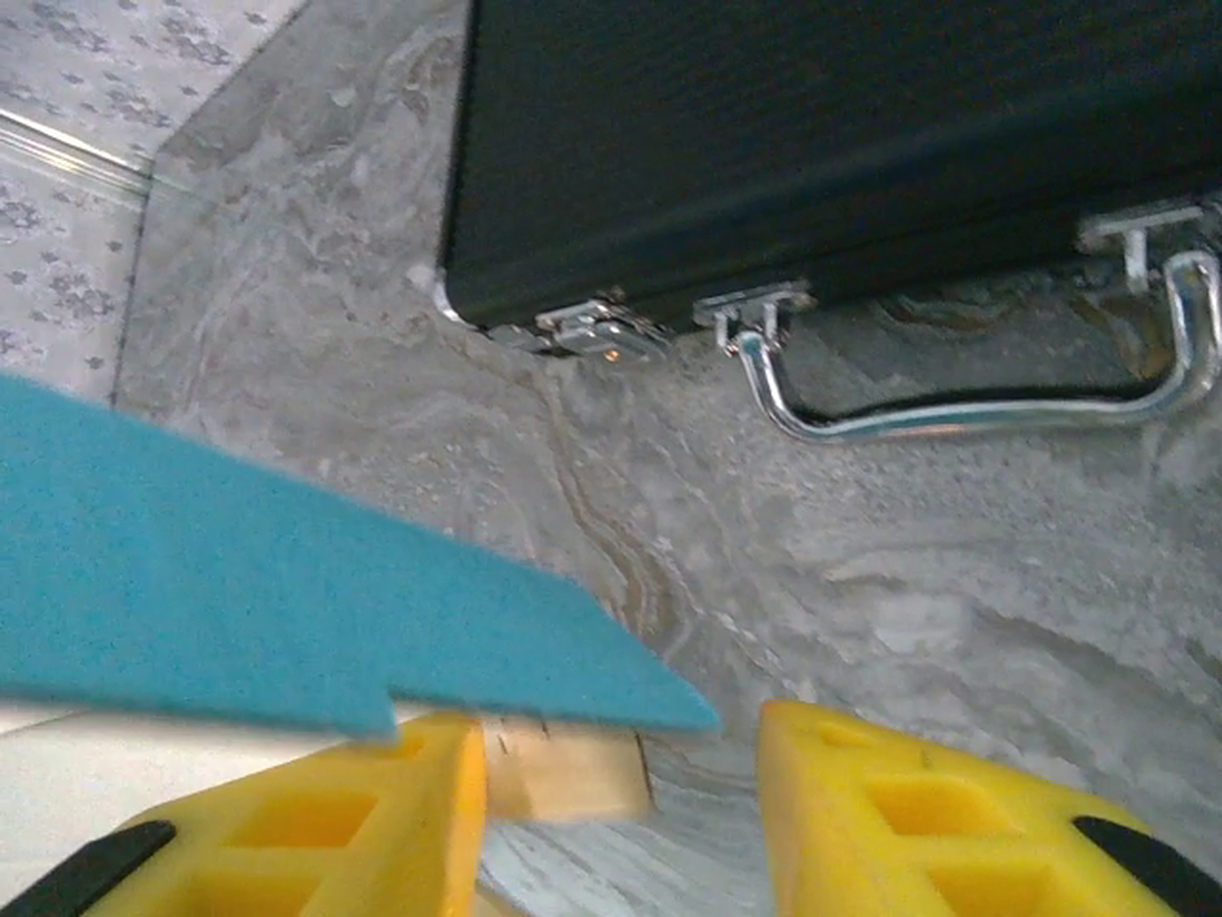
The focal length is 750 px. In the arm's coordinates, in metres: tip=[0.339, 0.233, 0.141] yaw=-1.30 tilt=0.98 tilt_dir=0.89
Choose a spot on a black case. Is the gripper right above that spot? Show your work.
Black case: pixel (663, 153)
Spot straight below the gripper: (948, 709)
Gap right in the image ≈ -0.026 m
Gap up in the image ≈ 0.134 m
Image right, in the arm's axes = (cos(yaw), sin(yaw)) = (cos(-1.30), sin(-1.30)) = (0.267, -0.964)
Image up, in the arm's axes = (-sin(yaw), cos(yaw)) = (0.964, 0.267)
Move = gap right × image right + gap up × image up = -0.026 × (0.267, -0.964) + 0.134 × (0.964, 0.267) = (0.122, 0.061) m
New position = tip + move = (0.339, 0.233) + (0.122, 0.061) = (0.461, 0.294) m
Length of the move = √(0.122² + 0.061²) = 0.136 m
Lined up (within 0.02 m)? 0.136 ≥ 0.02, so no
